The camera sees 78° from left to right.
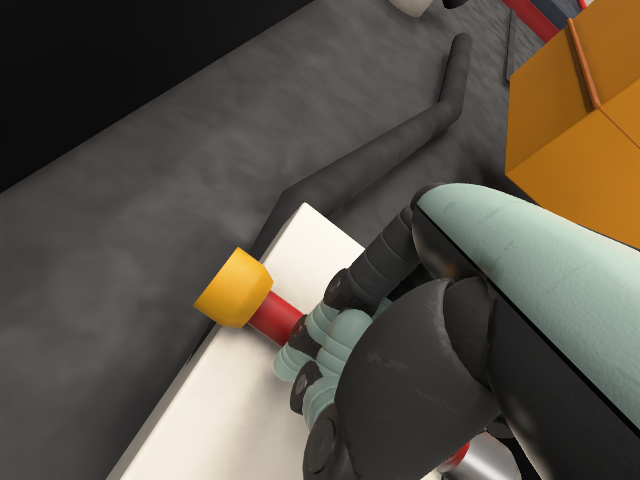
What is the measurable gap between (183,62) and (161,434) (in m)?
0.276

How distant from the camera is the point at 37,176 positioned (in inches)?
9.29

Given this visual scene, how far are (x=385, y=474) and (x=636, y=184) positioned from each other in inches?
14.63

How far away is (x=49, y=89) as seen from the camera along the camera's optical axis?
0.647 feet

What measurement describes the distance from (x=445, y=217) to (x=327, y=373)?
0.062 meters

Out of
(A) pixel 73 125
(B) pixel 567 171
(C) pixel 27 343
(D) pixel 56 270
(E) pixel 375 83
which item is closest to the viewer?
(C) pixel 27 343

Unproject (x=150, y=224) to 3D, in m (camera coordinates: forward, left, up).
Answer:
(0.259, 0.111, 0.010)

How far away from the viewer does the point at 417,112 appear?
1.808 feet

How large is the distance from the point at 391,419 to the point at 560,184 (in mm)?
357

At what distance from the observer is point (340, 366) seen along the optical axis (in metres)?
0.124

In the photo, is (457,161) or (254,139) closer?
(254,139)

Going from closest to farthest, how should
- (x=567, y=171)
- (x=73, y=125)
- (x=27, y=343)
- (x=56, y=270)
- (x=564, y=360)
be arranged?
(x=564, y=360), (x=27, y=343), (x=56, y=270), (x=73, y=125), (x=567, y=171)

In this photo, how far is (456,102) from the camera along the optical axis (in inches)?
21.31

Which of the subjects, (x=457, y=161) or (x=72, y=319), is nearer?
(x=72, y=319)

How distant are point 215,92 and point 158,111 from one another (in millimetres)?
64

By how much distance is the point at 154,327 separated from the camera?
0.751ft

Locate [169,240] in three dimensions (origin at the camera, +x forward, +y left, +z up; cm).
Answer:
(26.0, 9.9, 0.0)

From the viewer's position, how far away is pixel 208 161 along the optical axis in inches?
12.24

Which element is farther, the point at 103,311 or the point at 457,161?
the point at 457,161

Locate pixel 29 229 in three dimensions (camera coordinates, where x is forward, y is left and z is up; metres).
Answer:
(0.220, 0.161, 0.006)

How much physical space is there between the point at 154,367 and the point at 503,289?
20.4cm

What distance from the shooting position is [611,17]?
1.297 ft

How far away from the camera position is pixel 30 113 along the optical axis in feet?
0.645
